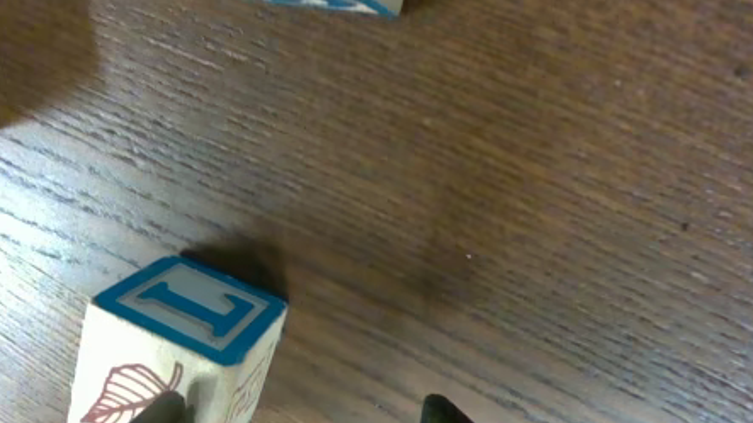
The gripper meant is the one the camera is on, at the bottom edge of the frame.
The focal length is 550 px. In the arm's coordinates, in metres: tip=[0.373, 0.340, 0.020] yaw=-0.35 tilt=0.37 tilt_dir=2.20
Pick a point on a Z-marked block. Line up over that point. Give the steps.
Z-marked block: at (182, 328)
Going straight down, the gripper lands at: (337, 356)
Gap right in the image ≈ -0.023 m
Gap up in the image ≈ 0.013 m
Image right, in the arm's axes = (cos(yaw), sin(yaw)) = (cos(-0.35), sin(-0.35)) = (0.939, -0.343)
Image up, in the arm's axes = (-sin(yaw), cos(yaw)) = (0.343, 0.939)
Move = gap right × image right + gap up × image up = -0.023 × (0.939, -0.343) + 0.013 × (0.343, 0.939) = (-0.017, 0.020) m
Goal = tip + move = (0.373, 0.340) + (-0.017, 0.020) = (0.356, 0.360) m
Distance to move = √((-0.017)² + 0.020²) = 0.026 m
Lined up to begin with (within 0.02 m)? 0.026 ≥ 0.02, so no
